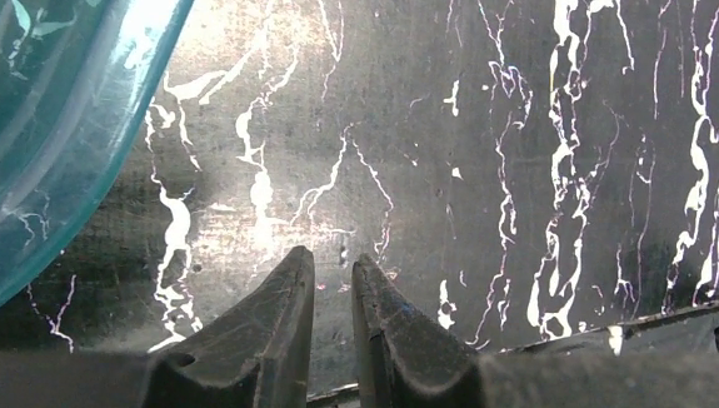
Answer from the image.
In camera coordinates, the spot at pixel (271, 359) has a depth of 3 in.
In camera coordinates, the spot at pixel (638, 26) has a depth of 12 in.
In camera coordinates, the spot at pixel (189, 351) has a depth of 3 in.
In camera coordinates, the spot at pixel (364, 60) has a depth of 9 in.
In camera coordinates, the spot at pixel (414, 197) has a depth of 10 in.
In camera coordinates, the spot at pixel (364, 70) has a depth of 9 in.
